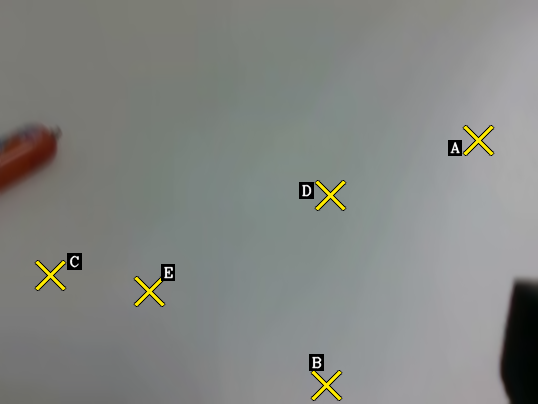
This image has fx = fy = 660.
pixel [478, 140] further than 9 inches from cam Yes.
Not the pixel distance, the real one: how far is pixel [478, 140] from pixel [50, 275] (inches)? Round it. 12 inches.
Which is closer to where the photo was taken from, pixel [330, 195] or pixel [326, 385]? Pixel [326, 385].
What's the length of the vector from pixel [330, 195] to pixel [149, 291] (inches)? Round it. 5 inches.
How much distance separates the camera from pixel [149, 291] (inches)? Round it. 16 inches.
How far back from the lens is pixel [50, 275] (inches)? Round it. 16 inches.
